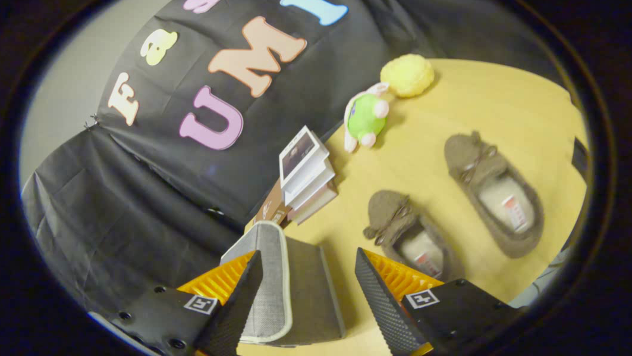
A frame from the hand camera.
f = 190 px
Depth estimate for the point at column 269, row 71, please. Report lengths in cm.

The camera is 70.2 centimetres from the point at column 269, row 71.

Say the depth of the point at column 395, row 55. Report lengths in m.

Estimated at 0.662 metres.

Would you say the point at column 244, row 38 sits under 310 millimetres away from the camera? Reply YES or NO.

NO.

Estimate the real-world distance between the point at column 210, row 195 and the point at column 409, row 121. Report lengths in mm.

Close to 1053 millimetres.

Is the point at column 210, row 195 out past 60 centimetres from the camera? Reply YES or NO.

YES.

